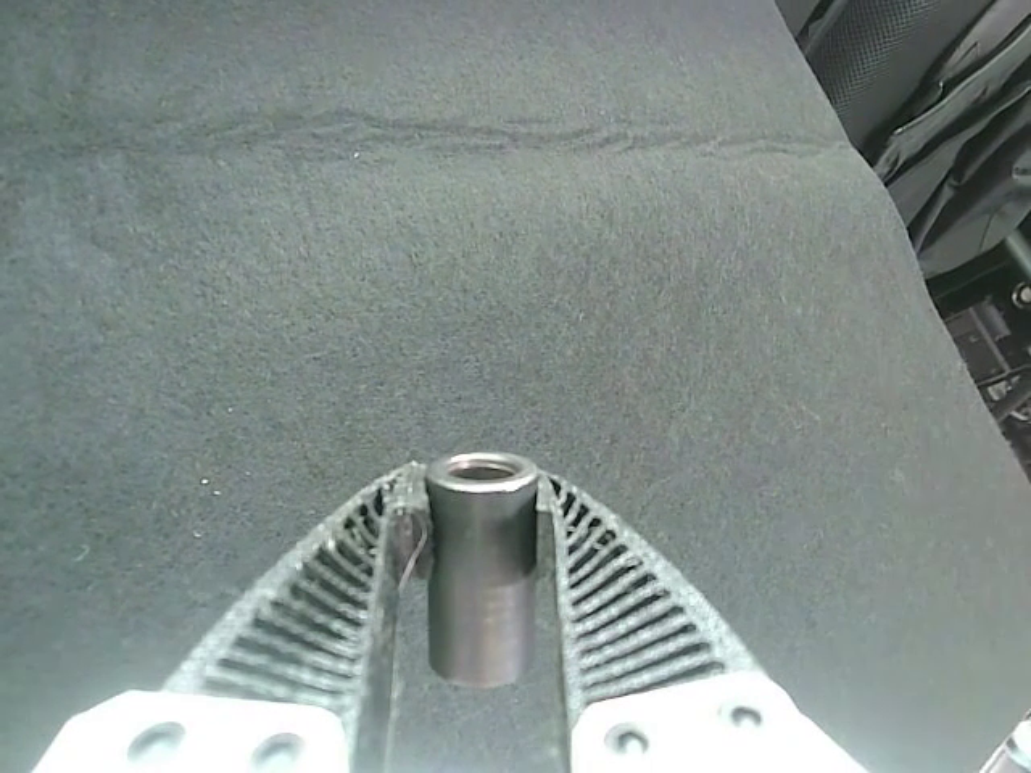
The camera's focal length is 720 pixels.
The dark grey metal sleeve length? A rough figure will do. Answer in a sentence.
Taking its longest dimension, the dark grey metal sleeve measures about 42 mm.

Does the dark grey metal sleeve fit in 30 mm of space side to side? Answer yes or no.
Yes.

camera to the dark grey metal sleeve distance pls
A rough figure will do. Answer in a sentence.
The depth of the dark grey metal sleeve is 125 mm.

